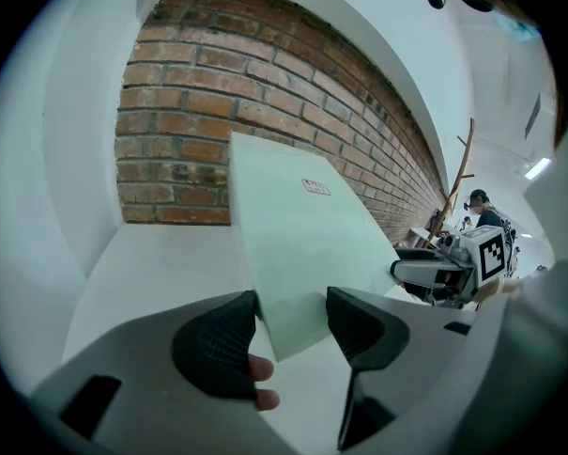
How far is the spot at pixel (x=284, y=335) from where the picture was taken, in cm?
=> 8.3
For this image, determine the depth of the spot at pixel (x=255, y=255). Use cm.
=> 10.3
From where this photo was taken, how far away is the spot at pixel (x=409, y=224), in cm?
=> 121.7
